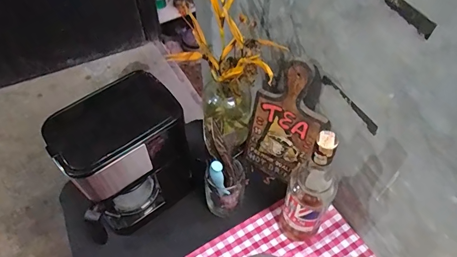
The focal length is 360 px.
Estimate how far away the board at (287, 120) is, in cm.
69.9
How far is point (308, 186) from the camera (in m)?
0.562
